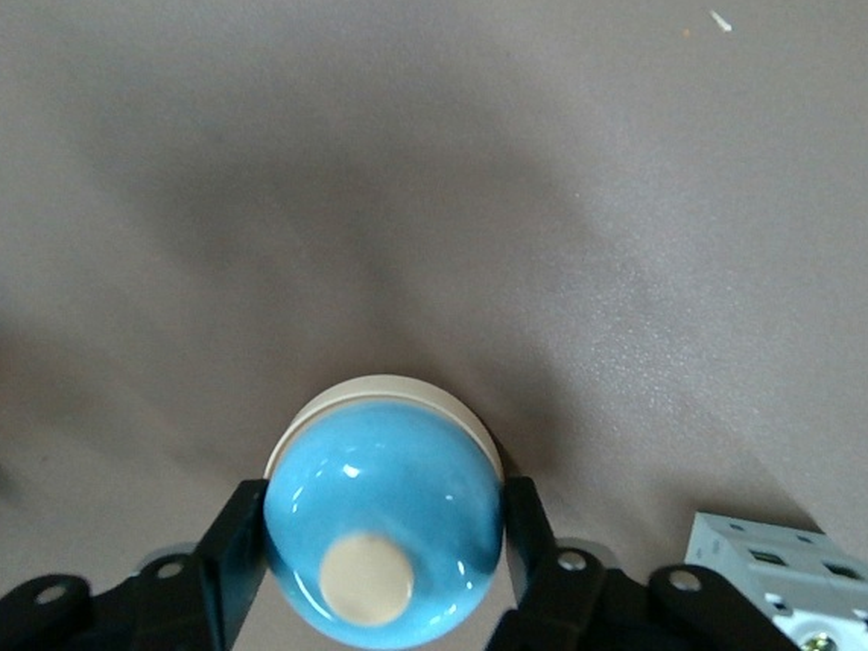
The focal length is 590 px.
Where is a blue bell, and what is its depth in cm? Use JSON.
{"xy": [382, 528], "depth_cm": 12.2}
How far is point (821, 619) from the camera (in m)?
0.116
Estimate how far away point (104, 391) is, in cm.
16.6
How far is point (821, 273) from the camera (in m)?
0.147
